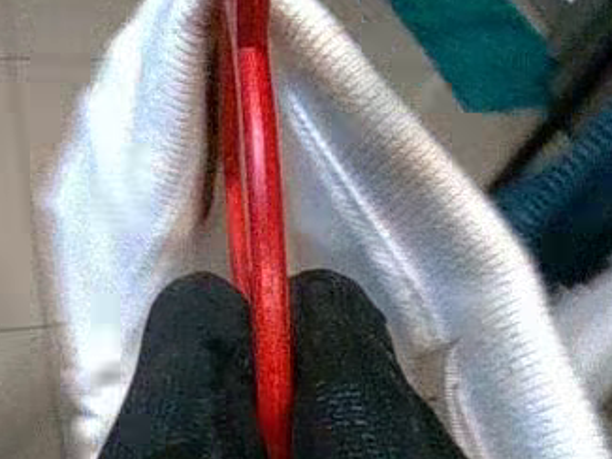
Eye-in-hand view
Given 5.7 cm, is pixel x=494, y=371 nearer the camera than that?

no

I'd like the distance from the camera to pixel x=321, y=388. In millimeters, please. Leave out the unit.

70

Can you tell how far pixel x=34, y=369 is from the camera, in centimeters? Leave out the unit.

96.7

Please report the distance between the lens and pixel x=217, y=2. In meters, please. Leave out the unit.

0.109

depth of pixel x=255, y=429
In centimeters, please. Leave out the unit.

6.8

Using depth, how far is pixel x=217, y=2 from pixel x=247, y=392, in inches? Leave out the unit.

2.4

